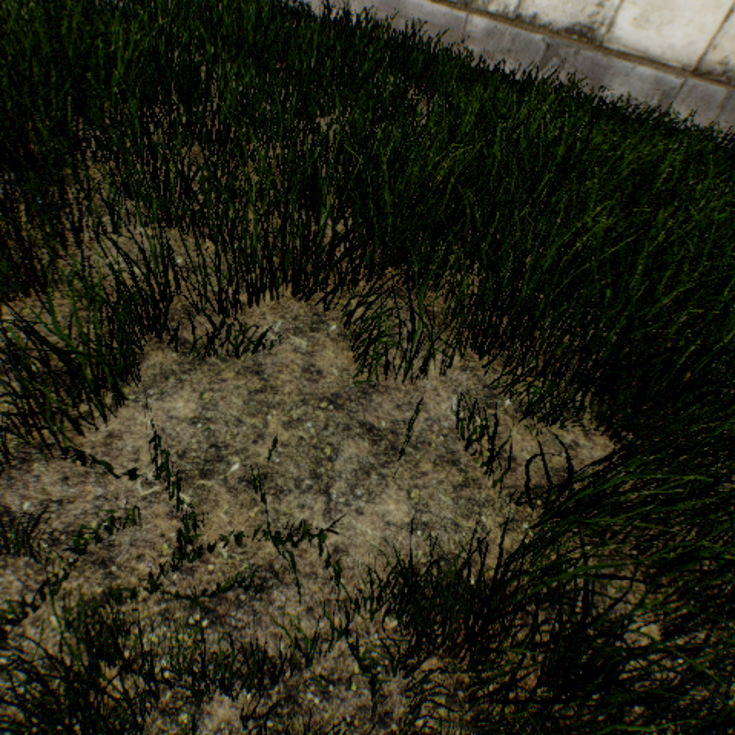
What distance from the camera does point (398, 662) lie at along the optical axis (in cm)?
160

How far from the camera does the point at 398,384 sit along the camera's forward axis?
251 cm

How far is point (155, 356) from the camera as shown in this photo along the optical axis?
2274 mm

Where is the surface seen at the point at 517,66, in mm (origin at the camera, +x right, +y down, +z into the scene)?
(2184, -4401, 6932)

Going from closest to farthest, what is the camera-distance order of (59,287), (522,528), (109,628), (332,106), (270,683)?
(109,628) < (270,683) < (522,528) < (59,287) < (332,106)

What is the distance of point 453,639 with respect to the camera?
1663 mm

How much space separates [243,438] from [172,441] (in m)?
0.28

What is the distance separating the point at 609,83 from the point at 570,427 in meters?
6.40

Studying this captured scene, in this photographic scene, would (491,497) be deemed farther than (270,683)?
Yes

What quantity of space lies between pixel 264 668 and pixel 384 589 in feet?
1.40

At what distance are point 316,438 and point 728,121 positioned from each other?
25.1 ft

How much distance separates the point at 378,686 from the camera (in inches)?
57.2

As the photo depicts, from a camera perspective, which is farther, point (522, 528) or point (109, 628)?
point (522, 528)

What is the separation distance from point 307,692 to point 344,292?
199 cm

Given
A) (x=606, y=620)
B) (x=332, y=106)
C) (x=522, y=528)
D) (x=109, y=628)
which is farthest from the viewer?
(x=332, y=106)

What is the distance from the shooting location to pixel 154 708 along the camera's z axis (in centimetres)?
144

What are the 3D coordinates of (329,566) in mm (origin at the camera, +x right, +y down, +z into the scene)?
(-138, 686, 1762)

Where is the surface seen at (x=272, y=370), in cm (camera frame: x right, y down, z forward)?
(-47, 1, 238)

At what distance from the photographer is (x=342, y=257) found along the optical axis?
108 inches

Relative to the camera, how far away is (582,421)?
263cm

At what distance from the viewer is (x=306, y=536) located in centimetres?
180

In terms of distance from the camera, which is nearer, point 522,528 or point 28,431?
point 28,431

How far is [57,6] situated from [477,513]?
557 cm
